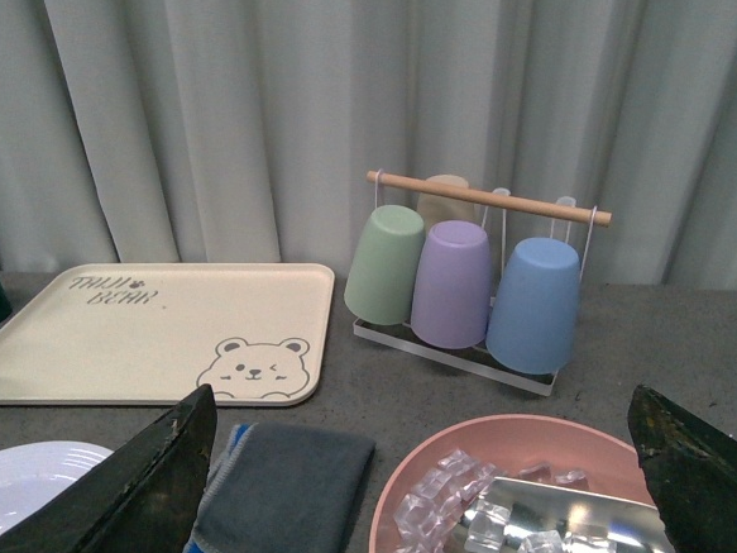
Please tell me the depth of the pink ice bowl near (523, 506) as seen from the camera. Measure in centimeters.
31.0
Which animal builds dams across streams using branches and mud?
The beaver
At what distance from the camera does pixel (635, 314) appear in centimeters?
63.8
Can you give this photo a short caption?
Kitchenware on a dark grey tabletop
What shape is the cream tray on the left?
It is a rectangle with rounded corners.
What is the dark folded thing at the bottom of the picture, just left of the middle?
A folded cloth or towel
